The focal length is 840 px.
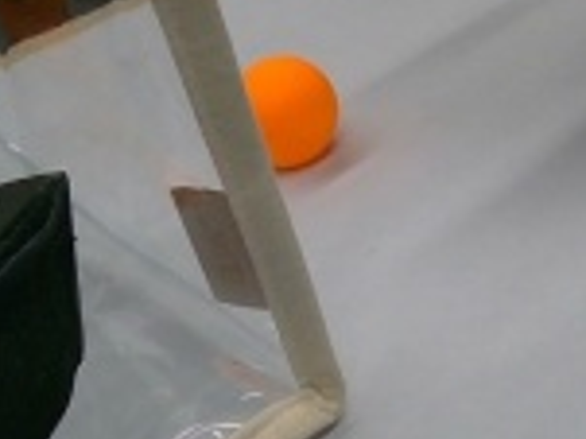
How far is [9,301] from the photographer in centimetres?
8.5

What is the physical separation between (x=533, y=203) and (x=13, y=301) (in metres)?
0.201

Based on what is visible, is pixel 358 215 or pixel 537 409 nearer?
pixel 537 409

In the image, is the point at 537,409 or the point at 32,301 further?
the point at 537,409

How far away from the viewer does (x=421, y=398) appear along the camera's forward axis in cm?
19.6

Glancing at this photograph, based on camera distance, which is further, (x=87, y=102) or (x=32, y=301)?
(x=87, y=102)

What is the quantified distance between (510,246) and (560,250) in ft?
0.047

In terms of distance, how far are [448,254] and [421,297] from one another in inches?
0.81

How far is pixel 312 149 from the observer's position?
0.299m

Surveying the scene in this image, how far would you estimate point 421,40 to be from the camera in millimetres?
393

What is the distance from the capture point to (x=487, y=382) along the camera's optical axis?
197 millimetres

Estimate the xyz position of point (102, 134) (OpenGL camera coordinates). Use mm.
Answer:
(-49, 22, -220)

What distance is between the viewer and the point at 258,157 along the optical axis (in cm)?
16.5

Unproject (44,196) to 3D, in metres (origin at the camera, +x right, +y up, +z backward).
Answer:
(-0.028, 0.003, -0.097)

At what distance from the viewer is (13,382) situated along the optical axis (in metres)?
0.086

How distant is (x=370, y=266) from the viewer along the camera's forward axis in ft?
0.808

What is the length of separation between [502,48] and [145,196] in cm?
21.0

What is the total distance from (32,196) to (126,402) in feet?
0.431

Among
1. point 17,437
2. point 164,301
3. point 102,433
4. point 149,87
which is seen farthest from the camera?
point 164,301

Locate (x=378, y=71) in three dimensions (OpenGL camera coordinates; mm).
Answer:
(38, 65, -369)

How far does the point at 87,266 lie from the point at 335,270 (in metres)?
0.085

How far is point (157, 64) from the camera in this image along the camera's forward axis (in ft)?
0.552

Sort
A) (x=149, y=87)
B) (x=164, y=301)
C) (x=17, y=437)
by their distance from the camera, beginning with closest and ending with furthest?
(x=17, y=437), (x=149, y=87), (x=164, y=301)
